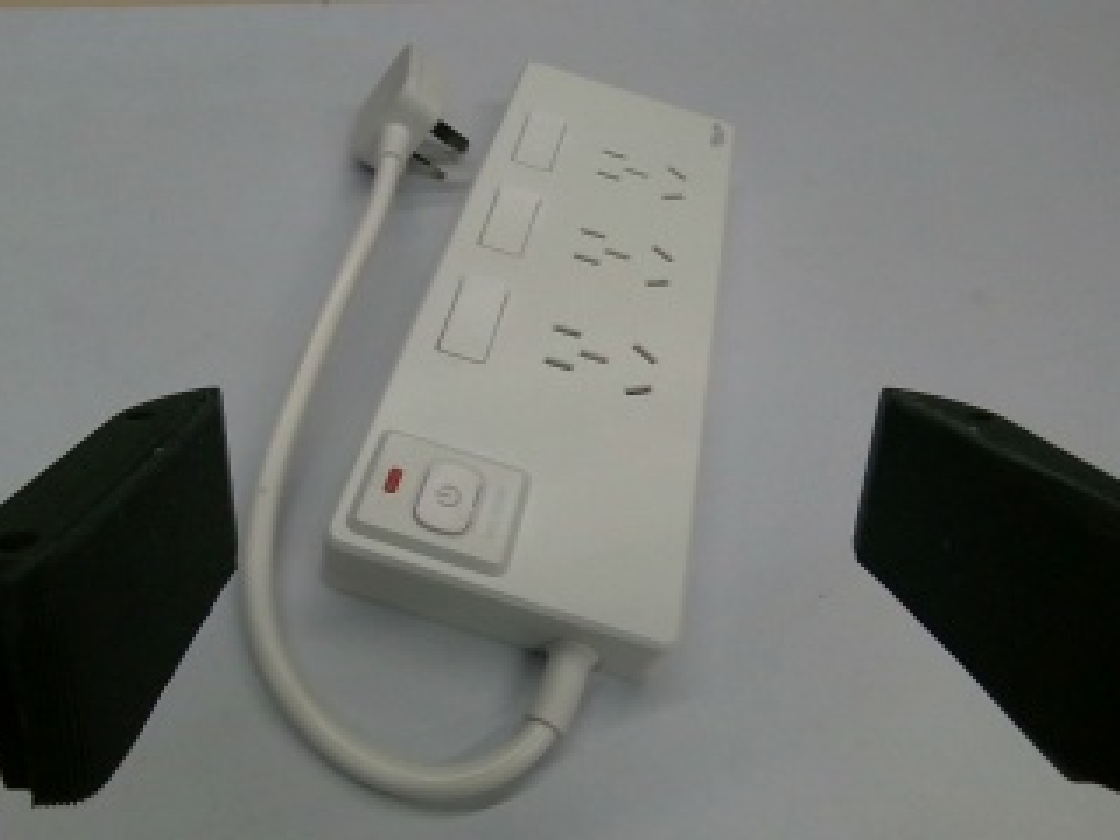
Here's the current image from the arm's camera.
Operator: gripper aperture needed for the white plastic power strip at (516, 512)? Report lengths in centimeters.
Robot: 8.4 centimeters
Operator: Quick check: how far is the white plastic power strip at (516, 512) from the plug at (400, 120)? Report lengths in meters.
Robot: 0.147 meters
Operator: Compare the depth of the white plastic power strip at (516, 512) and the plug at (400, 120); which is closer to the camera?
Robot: the white plastic power strip
